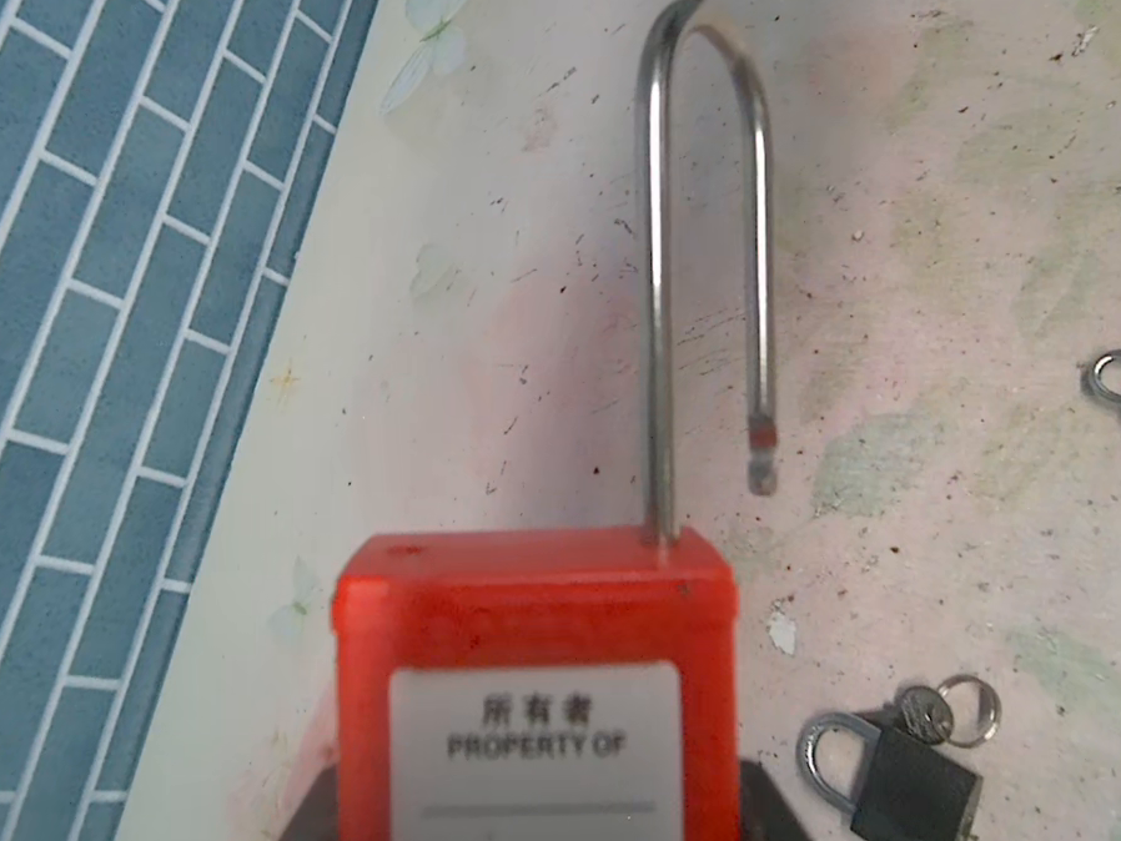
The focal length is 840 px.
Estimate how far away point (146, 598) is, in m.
0.563
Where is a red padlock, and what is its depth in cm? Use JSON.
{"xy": [533, 654], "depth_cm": 7.9}
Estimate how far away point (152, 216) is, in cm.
56.8
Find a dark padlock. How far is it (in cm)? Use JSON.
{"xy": [908, 804], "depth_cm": 24.9}
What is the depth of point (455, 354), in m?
0.467
